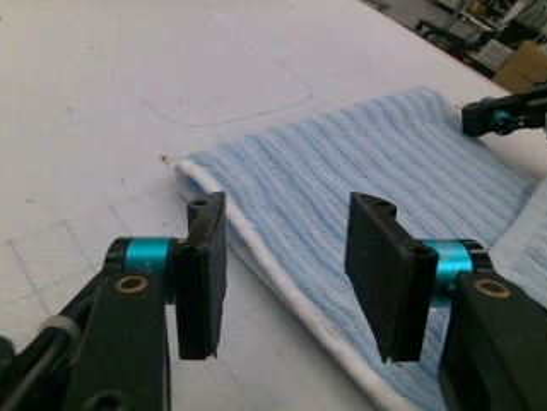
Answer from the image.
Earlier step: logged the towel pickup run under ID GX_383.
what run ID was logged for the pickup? GX_383
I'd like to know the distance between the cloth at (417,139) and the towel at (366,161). Best guess: 7.4 cm.
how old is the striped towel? can't tell from the photo
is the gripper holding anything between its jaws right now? no, jaws are open
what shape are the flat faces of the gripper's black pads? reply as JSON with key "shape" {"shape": "rectangular"}
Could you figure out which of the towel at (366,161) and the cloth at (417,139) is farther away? The cloth is deeper.
